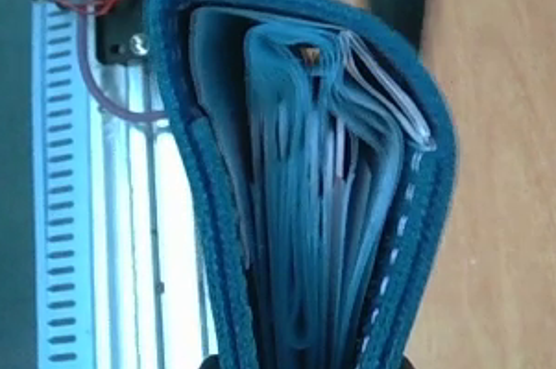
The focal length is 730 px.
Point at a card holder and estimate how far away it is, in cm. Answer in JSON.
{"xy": [311, 122], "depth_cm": 7.7}
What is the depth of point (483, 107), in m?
0.452
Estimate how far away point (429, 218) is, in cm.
7.2
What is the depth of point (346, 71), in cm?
7.5
